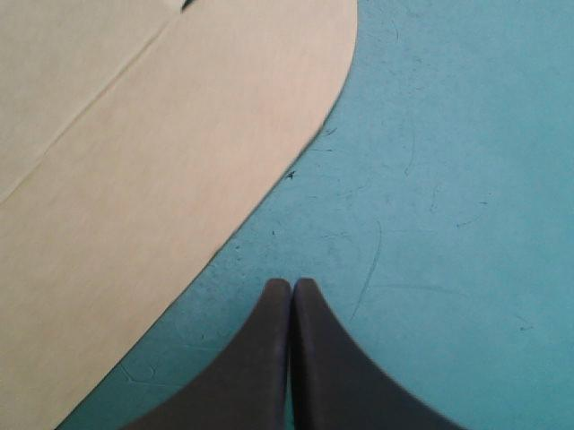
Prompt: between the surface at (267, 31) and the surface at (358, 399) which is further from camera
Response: the surface at (267, 31)

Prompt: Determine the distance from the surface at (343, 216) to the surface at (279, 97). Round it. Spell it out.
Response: seven centimetres

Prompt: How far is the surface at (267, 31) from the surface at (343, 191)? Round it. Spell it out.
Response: ten centimetres

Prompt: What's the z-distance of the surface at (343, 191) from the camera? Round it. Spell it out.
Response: twenty-three centimetres

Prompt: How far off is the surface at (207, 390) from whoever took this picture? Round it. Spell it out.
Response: seven centimetres

